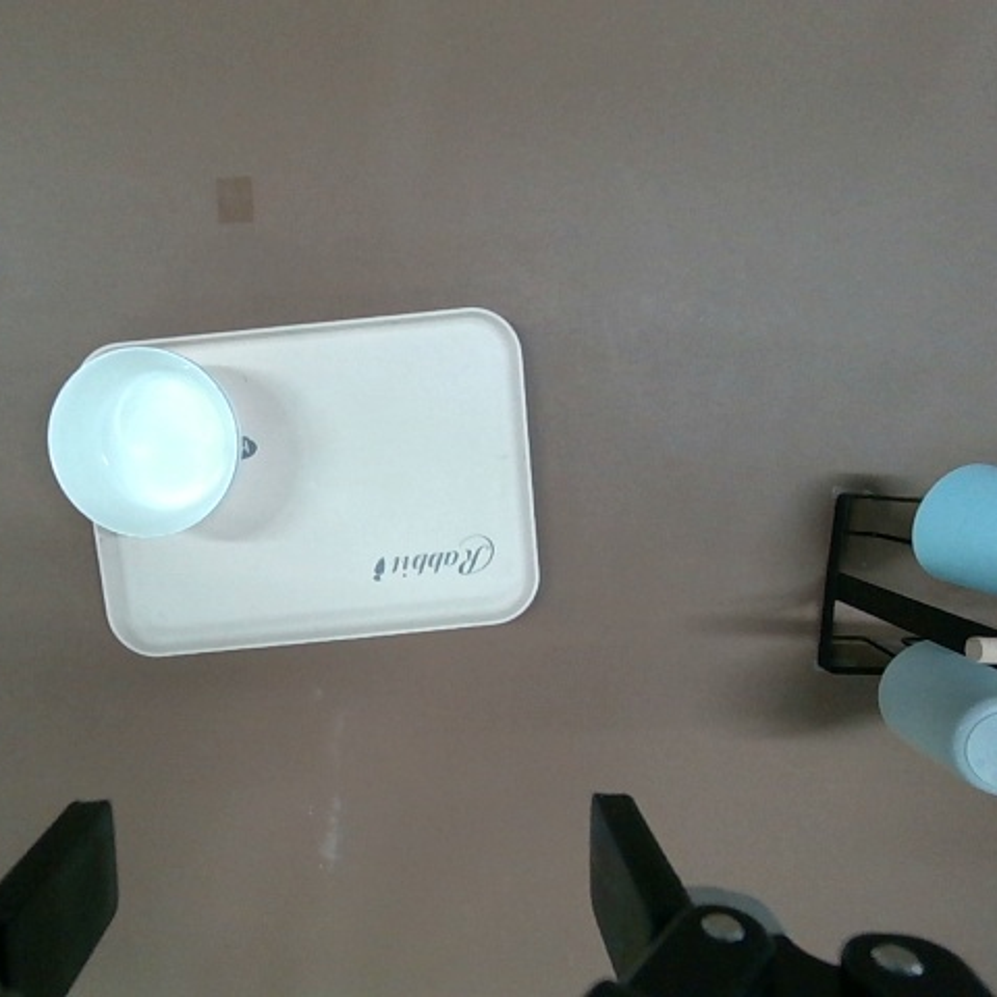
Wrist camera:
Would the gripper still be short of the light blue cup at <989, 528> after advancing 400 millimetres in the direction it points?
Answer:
no
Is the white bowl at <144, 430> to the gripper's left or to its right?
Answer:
left
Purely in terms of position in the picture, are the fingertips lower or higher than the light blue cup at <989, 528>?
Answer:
lower
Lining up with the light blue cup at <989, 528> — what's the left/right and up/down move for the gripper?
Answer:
right 333 millimetres / up 26 millimetres
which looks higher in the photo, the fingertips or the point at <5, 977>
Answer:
the fingertips
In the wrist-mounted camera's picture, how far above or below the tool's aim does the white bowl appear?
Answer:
up 80 millimetres
